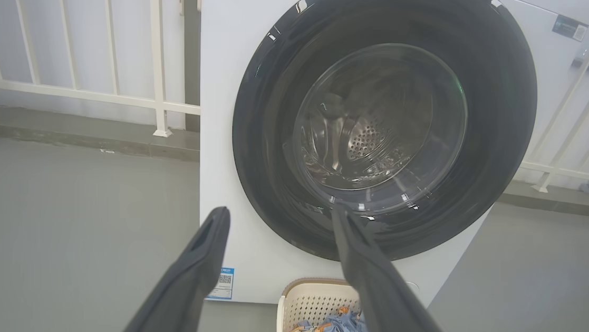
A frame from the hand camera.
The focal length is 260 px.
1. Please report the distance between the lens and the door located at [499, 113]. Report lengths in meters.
0.400 m
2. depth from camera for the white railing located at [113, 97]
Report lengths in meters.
1.057 m
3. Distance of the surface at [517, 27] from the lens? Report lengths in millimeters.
341 mm
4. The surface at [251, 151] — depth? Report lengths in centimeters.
40.2 cm
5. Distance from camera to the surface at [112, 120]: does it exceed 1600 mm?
no
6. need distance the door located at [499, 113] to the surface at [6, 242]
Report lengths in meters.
1.150 m
